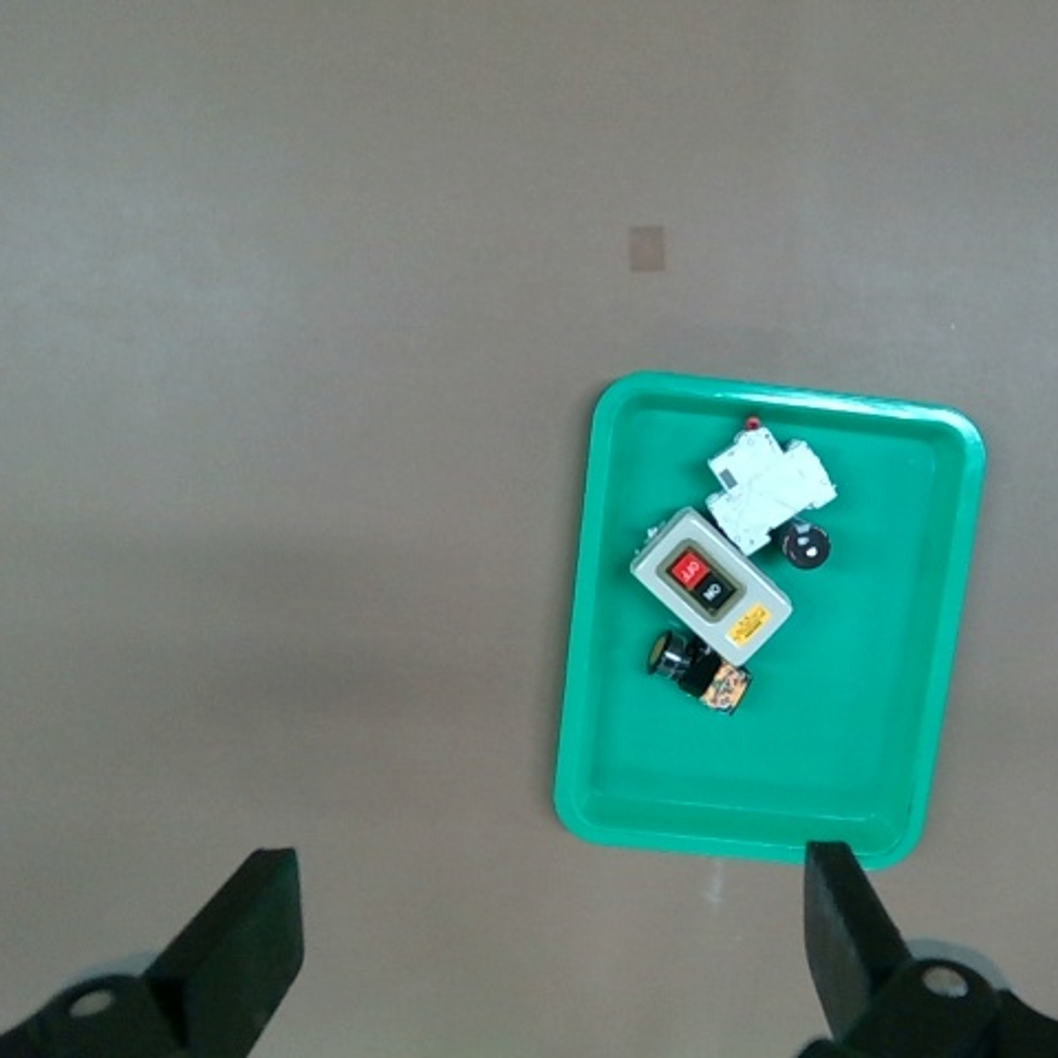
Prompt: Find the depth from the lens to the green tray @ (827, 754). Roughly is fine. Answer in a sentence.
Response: The green tray @ (827, 754) sits 62 centimeters from the camera.

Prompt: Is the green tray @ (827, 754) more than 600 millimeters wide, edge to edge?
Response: no

